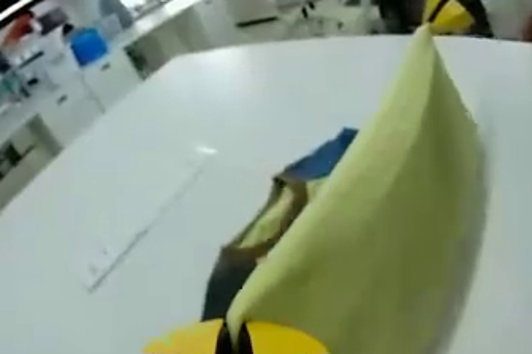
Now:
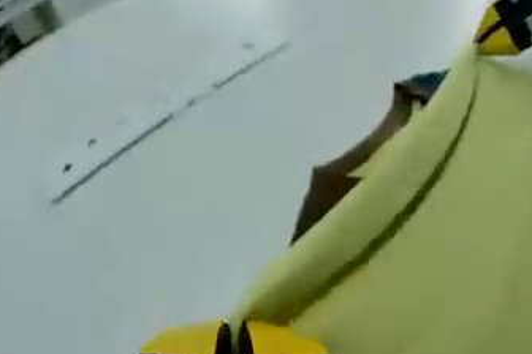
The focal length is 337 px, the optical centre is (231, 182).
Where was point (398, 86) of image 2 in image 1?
[276, 179]
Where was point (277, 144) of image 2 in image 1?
[203, 238]
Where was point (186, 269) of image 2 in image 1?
[161, 313]
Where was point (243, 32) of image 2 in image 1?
[186, 154]
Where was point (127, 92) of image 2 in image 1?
[119, 215]
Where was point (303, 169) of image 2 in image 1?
[216, 250]
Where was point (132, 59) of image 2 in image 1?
[118, 188]
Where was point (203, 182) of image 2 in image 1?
[167, 267]
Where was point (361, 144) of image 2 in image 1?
[248, 228]
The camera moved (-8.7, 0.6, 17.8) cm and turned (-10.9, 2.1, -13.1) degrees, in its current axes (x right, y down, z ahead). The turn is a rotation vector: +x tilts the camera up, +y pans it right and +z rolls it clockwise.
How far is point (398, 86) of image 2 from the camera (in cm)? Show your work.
Same point in image 1: (276, 179)
Lens distortion: too large to triangulate
Estimated depth ≈ 24.6 cm
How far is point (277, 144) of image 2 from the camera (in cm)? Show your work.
Same point in image 1: (203, 238)
Lens distortion: small
Without the rotation = (203, 238) rotated by (10.9, -2.1, 13.1) degrees = (186, 165)
Shift in x = 186 - 277 = -91 px
Pixels from centre = 186 - 231 = -45 px
Depth = (focal length · move right - pixels from centre · move ahead) / shift = (337 · (-8.7) - (-45) · 17.8) / (-91) = (-2931.9 - (-801)) / (-91) = -2130.9 / (-91) = 23.4 cm
